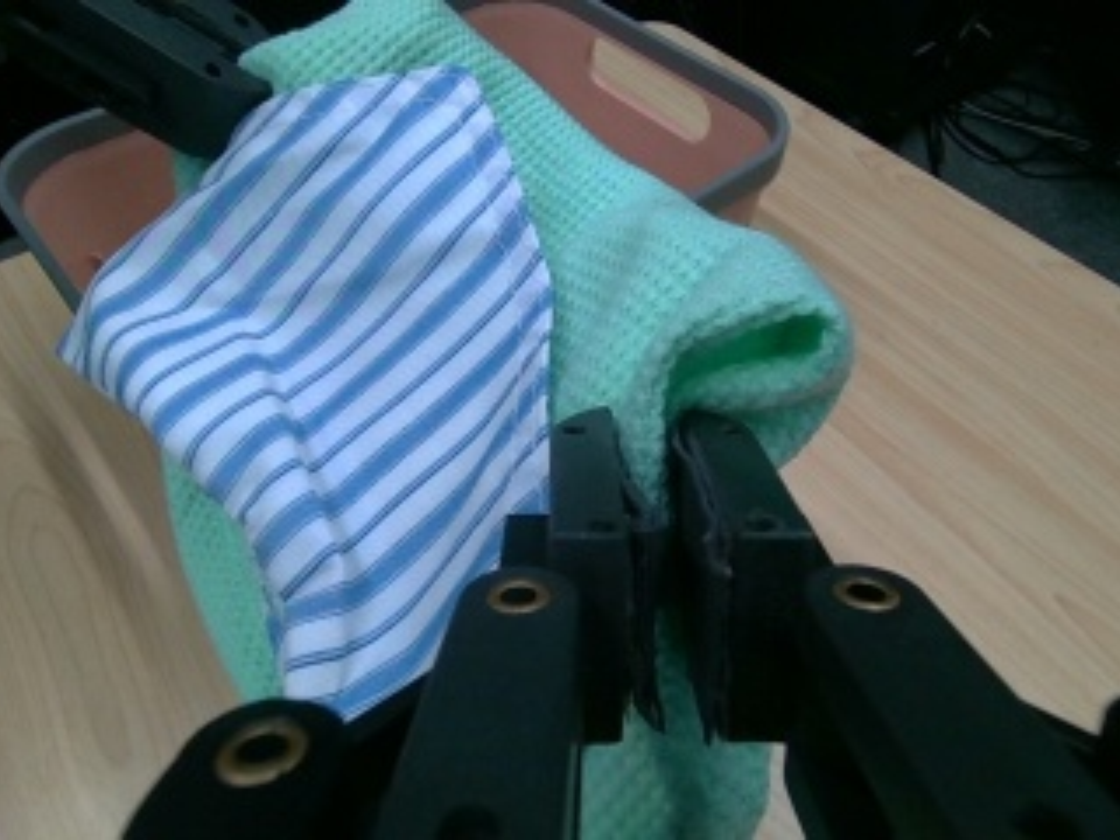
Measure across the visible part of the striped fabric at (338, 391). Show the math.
True size ≈ 7.2 cm
Opposite edges: (201, 483), (542, 256)
Size in pixels = √((542 − 201)² + (483 − 256)²) = 410 px
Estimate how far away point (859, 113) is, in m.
1.55
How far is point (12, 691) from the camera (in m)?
0.25
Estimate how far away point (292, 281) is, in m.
0.15
